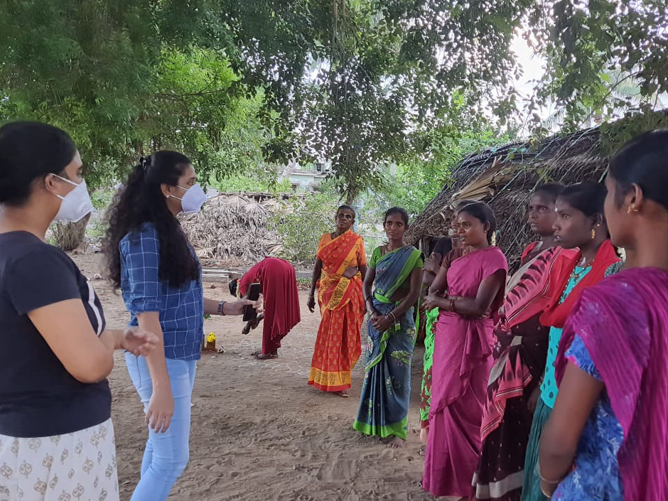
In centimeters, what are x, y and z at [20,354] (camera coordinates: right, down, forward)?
(-85, 29, 157)

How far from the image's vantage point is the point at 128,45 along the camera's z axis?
12.9 ft

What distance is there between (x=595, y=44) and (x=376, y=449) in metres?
3.18

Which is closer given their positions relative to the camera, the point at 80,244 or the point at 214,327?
the point at 214,327

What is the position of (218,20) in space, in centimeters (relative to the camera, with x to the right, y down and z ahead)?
(-91, -181, 456)

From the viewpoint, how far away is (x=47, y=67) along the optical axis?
12.5 ft

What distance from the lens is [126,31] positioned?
13.2 feet

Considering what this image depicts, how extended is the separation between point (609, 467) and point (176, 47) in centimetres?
443

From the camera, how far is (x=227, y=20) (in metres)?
4.99

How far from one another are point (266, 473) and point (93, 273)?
1161 cm

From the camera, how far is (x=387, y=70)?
559cm

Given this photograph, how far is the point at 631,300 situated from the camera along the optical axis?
1.23m

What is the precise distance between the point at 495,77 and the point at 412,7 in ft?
3.27

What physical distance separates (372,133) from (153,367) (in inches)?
151

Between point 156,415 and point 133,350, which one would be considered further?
point 156,415

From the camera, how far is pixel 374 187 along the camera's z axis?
6.02 metres

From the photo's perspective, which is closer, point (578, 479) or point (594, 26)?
point (578, 479)

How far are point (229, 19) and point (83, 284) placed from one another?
3.89 m

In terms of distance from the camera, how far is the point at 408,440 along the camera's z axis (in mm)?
4514

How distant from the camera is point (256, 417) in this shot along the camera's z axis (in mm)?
5074

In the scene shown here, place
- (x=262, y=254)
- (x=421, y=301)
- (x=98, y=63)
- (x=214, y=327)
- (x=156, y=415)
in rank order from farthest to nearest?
(x=262, y=254)
(x=214, y=327)
(x=421, y=301)
(x=98, y=63)
(x=156, y=415)

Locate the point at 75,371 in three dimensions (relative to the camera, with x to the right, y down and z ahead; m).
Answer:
(-0.69, 0.33, 1.54)

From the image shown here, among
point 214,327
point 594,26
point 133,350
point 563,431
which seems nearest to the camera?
point 563,431
